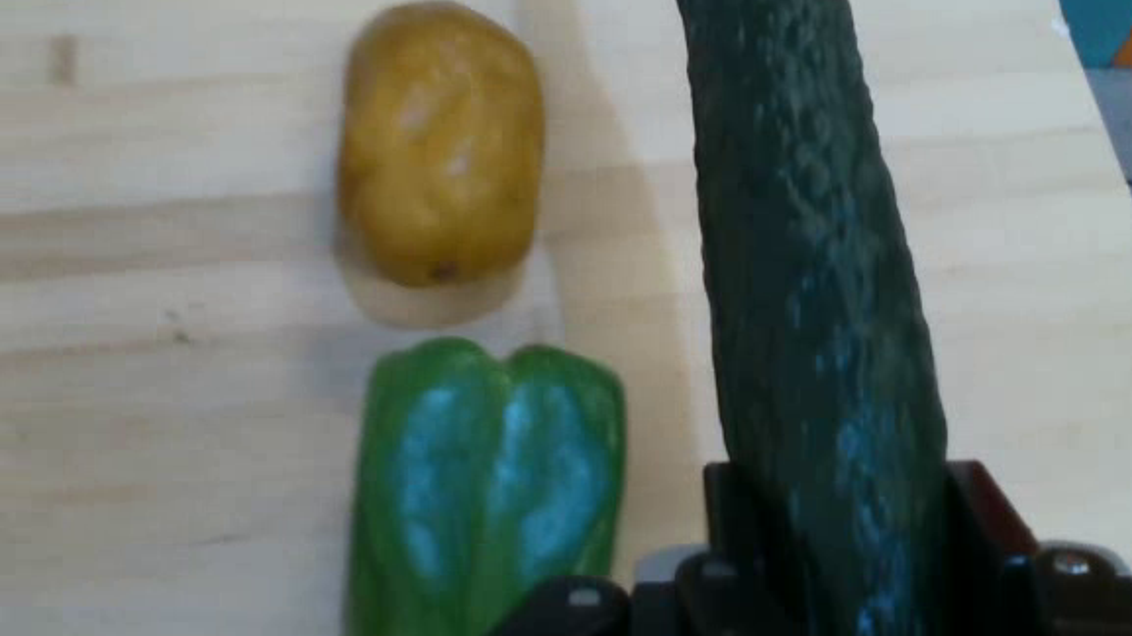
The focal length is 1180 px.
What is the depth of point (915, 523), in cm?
15.6
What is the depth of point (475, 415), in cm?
26.3
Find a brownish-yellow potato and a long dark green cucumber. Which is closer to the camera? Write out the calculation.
Brownish-yellow potato: pixel (440, 138), depth ≈ 32.4 cm
Long dark green cucumber: pixel (807, 267), depth ≈ 16.8 cm
Depths: 16.8 < 32.4
Closer: long dark green cucumber
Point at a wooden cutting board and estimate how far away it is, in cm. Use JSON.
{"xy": [179, 364], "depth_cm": 34.8}
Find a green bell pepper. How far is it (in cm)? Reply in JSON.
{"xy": [485, 501], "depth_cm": 25.9}
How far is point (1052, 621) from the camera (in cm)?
11.9
